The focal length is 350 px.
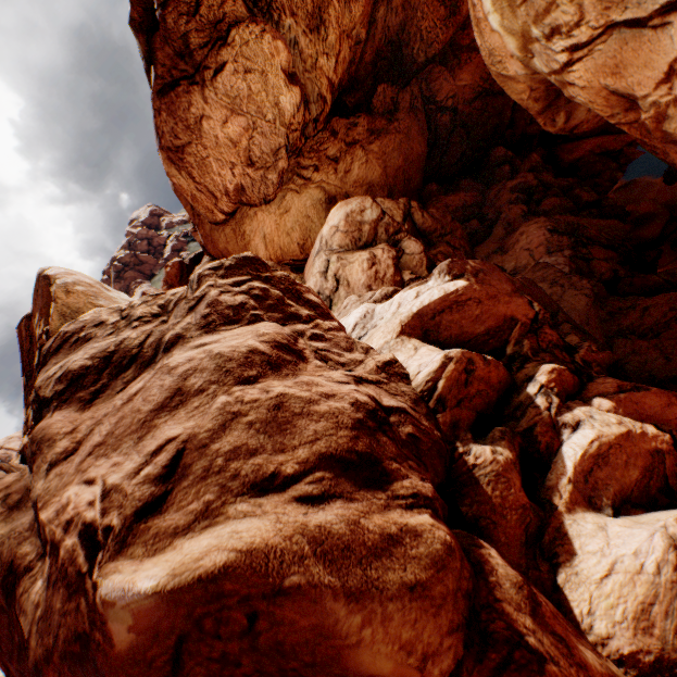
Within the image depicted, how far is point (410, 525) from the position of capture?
272 inches

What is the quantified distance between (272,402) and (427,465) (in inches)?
174

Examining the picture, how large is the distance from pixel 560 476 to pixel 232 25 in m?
28.7

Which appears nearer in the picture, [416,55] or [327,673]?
[327,673]

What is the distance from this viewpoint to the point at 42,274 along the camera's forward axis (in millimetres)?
25569

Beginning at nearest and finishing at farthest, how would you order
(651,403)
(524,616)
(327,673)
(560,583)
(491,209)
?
1. (327,673)
2. (524,616)
3. (560,583)
4. (651,403)
5. (491,209)

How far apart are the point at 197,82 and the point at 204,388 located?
2491cm

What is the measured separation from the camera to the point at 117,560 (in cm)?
662

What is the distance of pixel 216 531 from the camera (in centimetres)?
650

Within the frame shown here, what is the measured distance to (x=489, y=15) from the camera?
1345 centimetres

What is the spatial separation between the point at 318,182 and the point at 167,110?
40.3 feet

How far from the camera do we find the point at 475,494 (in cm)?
992

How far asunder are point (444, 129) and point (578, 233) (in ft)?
54.1

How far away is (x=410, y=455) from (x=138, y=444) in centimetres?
665

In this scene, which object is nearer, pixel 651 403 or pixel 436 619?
pixel 436 619

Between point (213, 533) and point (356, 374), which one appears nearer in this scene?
point (213, 533)

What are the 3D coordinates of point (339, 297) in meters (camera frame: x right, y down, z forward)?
(0.08, -2.86, 24.02)

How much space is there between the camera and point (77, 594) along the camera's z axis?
6.65m

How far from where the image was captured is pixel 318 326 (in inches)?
548

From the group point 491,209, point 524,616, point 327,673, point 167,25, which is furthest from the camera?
point 491,209

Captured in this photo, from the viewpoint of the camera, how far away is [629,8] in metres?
8.79

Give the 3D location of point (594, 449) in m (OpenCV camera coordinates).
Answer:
(7.21, 3.11, 9.81)

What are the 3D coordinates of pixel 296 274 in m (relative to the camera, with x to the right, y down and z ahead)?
(-3.93, -5.96, 32.23)
